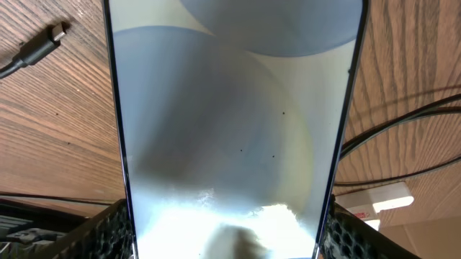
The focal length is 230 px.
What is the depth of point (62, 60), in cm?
13.7
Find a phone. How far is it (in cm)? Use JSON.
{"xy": [234, 68], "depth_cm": 7.2}
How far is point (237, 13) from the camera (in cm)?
6.7
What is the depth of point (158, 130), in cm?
7.8
